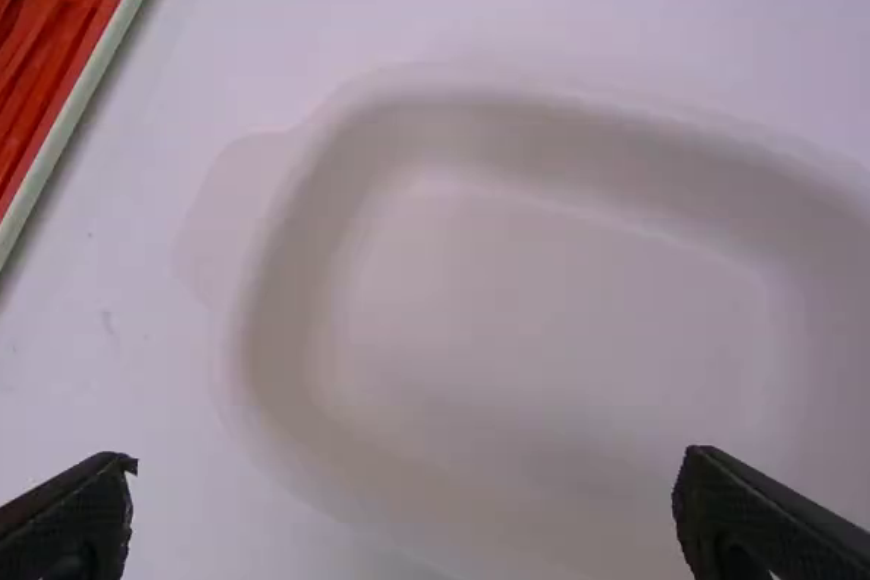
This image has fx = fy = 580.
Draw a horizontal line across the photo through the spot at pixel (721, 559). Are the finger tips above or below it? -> Above.
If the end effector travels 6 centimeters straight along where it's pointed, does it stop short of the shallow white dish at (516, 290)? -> Yes.
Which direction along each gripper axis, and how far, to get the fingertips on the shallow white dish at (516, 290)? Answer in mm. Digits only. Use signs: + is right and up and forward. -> [39, -22, 109]
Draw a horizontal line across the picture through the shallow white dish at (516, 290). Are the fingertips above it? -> No.
